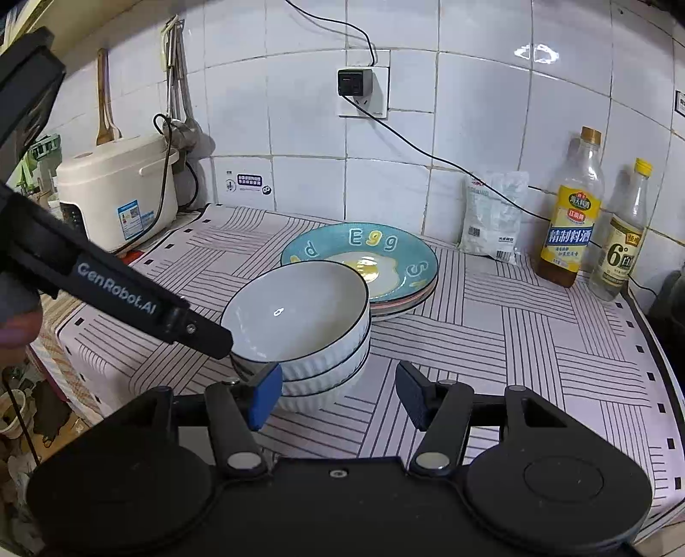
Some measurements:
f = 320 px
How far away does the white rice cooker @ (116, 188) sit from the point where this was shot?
It's about 44.0 cm away.
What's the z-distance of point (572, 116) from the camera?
Roughly 34.8 cm.
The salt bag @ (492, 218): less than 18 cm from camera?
nope
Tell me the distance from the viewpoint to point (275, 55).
44.6 cm from the camera.
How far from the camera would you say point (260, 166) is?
Point (260, 166) sits about 59.3 cm away.
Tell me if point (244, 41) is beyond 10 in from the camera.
yep
